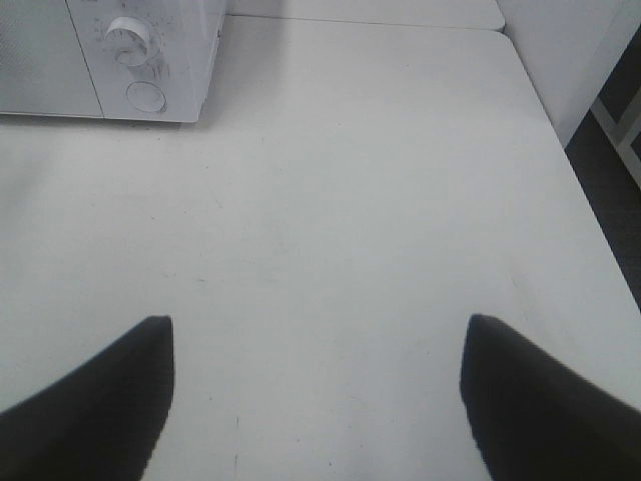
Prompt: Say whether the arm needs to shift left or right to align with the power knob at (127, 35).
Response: My answer: left.

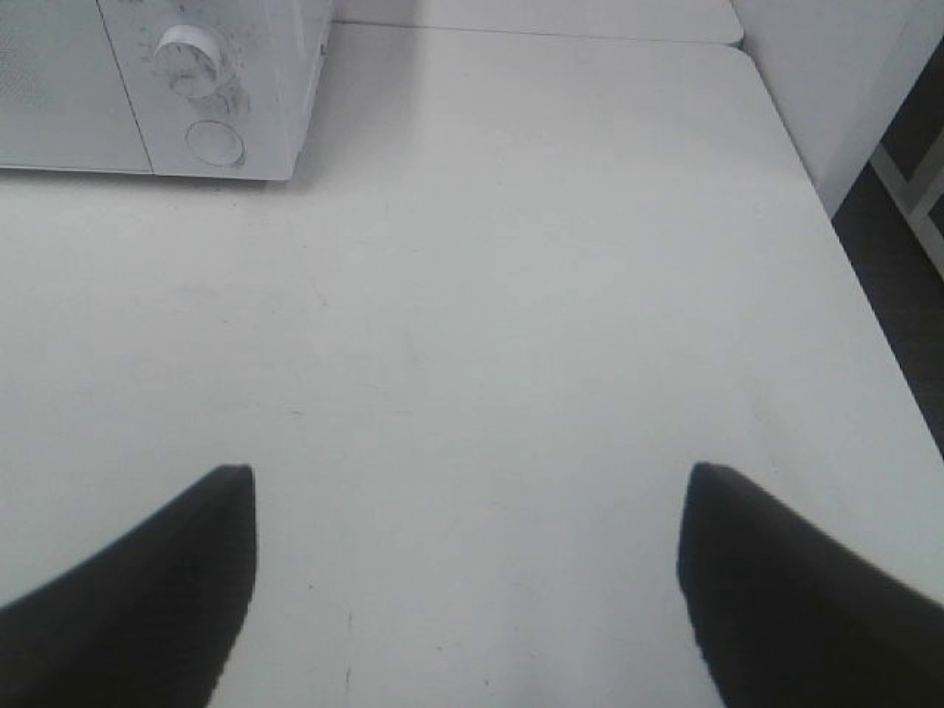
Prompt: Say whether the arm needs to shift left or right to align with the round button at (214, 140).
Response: My answer: left.

